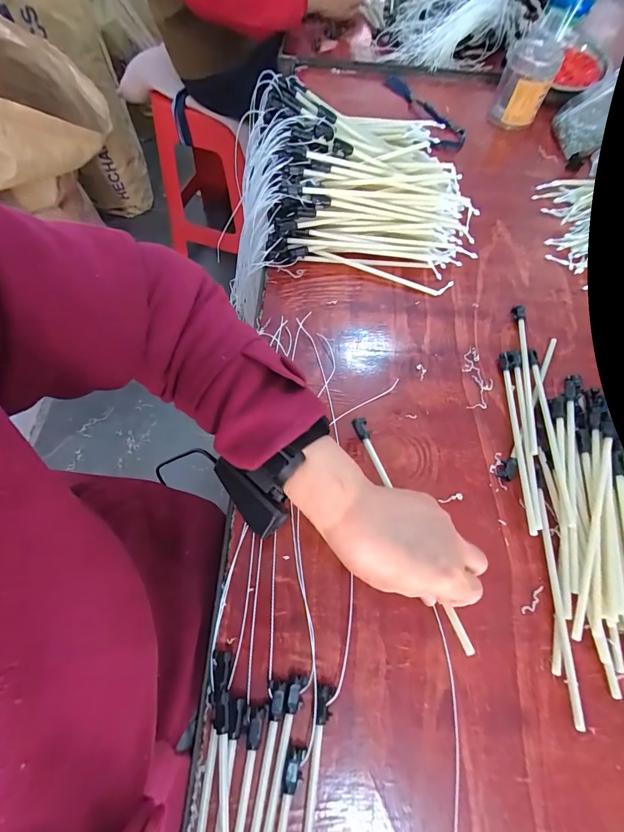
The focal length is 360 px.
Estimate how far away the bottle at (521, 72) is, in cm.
61.4
